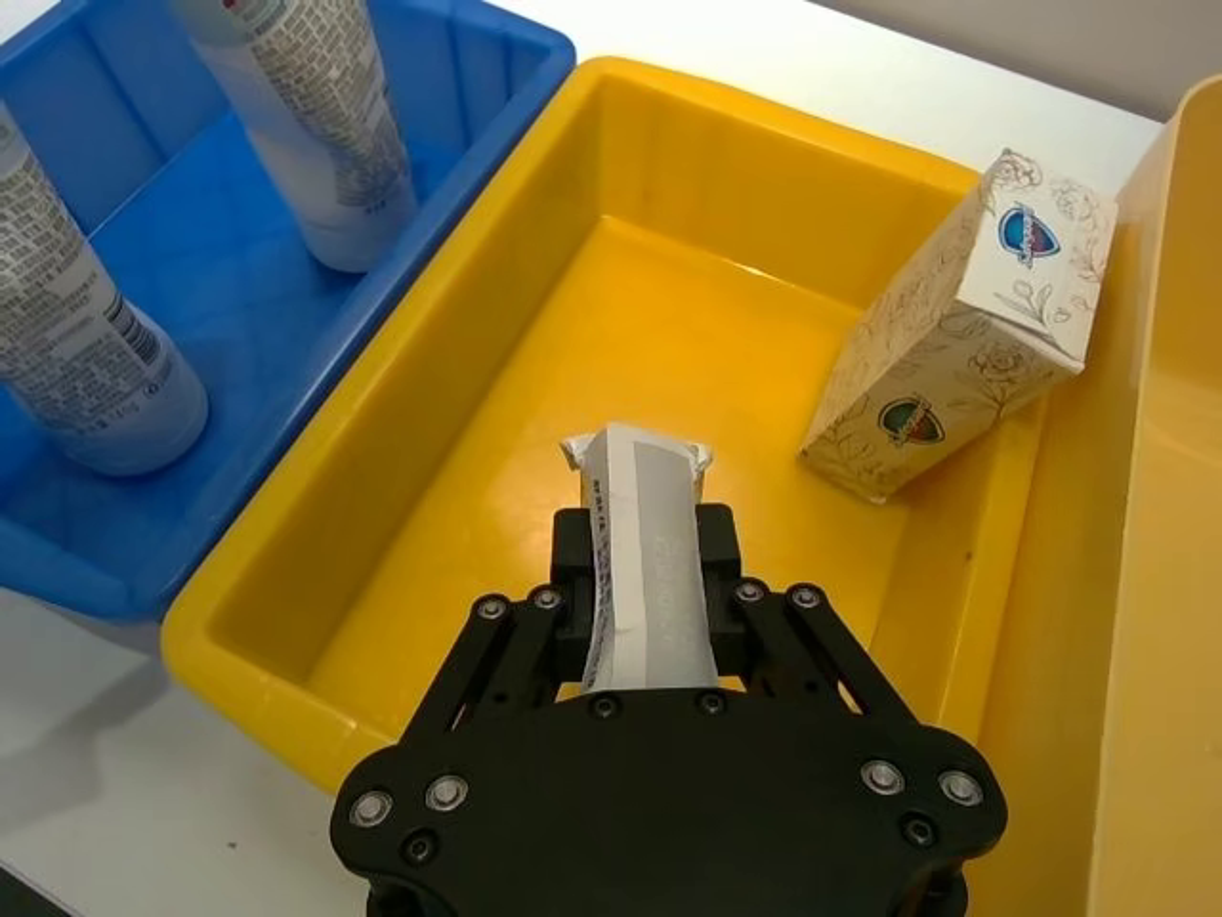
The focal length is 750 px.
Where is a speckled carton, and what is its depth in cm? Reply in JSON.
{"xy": [953, 325], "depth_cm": 18.1}
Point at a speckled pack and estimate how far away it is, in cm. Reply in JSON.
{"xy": [638, 486], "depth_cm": 14.5}
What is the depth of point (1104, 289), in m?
0.195
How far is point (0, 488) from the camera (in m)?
0.251
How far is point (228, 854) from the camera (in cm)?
21.2
